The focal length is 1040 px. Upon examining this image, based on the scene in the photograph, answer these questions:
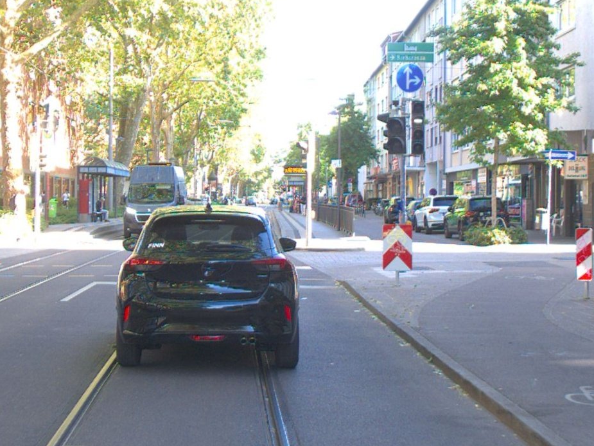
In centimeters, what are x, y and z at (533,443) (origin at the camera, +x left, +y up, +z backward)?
(-153, -136, -684)

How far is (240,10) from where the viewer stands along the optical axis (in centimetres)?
6267

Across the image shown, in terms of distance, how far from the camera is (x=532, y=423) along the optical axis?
7125mm

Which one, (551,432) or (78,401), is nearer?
(551,432)

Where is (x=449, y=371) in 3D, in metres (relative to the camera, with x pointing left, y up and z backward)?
(-1.39, -1.28, -9.55)

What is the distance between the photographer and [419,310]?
548 inches

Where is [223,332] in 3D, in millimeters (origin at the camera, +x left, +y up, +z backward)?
(642, -903, -8956)

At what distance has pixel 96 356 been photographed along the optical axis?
1014 centimetres

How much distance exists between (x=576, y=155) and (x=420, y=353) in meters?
29.8

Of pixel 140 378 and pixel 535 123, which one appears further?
pixel 535 123

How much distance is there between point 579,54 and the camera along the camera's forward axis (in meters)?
35.9

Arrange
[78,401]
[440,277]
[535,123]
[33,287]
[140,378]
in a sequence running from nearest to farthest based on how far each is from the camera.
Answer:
1. [78,401]
2. [140,378]
3. [33,287]
4. [440,277]
5. [535,123]

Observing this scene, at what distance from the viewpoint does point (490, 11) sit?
3490cm

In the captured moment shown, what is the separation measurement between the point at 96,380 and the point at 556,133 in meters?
29.2

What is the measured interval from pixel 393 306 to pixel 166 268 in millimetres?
5965

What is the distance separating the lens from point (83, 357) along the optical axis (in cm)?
993

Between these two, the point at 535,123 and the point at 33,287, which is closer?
the point at 33,287

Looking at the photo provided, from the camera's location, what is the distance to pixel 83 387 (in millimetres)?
8419

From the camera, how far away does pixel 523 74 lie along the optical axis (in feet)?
113

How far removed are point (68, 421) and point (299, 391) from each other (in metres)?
1.97

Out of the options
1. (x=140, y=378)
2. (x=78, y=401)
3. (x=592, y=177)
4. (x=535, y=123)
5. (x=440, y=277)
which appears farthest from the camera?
(x=592, y=177)

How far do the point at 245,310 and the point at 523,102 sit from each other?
29055mm

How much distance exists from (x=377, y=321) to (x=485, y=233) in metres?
23.1
